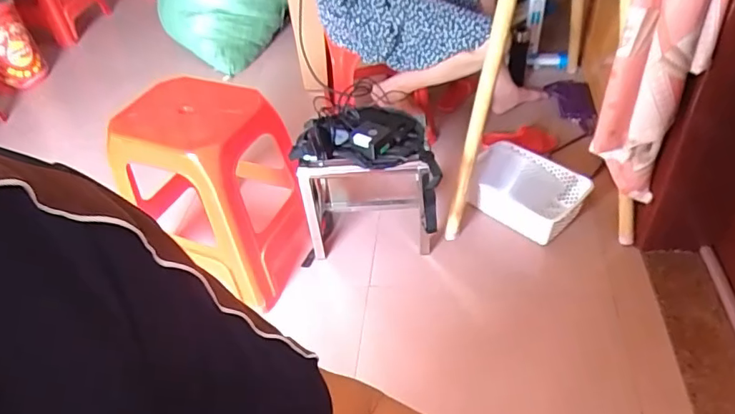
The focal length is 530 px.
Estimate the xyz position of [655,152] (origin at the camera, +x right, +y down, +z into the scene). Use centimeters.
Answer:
(64.5, -12.2, 118.8)

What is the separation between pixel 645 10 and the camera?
1.027m

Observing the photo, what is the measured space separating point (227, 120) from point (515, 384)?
93.0cm

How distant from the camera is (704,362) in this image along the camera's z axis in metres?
1.158

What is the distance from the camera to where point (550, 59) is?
2069 millimetres

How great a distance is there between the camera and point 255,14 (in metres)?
2.179

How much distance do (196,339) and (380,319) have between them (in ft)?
3.974

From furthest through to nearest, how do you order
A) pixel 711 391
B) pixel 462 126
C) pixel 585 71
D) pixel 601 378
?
pixel 585 71
pixel 462 126
pixel 601 378
pixel 711 391

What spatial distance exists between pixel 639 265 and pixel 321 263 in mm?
840

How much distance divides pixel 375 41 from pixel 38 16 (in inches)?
65.31

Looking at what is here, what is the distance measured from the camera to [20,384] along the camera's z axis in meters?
0.165

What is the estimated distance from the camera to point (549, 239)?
1.436 metres

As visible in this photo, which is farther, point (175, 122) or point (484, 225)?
point (484, 225)

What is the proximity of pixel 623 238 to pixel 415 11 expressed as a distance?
819mm

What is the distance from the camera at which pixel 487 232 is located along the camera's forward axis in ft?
4.947

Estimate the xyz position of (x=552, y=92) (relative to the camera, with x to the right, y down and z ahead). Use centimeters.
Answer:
(67.9, -41.9, 195.0)

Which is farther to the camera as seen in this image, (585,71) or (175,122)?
(585,71)

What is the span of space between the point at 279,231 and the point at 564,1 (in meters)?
1.631

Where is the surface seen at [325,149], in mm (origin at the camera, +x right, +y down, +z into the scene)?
(-100, -138, 1268)

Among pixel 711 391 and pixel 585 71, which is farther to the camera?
pixel 585 71

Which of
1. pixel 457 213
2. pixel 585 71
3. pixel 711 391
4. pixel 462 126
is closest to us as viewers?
pixel 711 391

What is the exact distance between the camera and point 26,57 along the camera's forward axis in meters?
2.020

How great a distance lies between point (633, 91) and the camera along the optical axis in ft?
3.702
